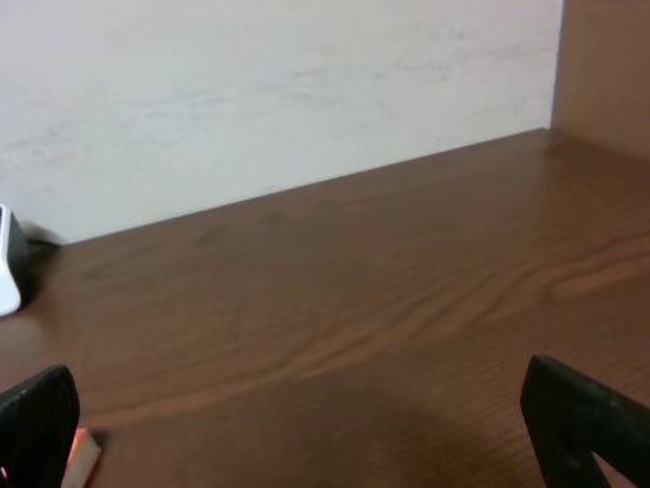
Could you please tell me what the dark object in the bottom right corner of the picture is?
It looks like one of the black fingers of the gripper.
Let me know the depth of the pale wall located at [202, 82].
0.511 metres
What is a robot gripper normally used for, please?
Grasping and holding objects.
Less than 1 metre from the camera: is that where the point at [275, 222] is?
Yes
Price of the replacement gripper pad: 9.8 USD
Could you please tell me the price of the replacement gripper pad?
9.8 USD
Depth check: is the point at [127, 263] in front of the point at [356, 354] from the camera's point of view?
No
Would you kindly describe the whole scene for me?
The photo shows a mostly empty brown surface with a wood-grain pattern, with a pale wall behind it and a brown panel at the right. Black gripper fingers reach in from the lower corners. A white and dark object is partly visible at the left edge, and a small orange and pale object is partly visible near the lower left.
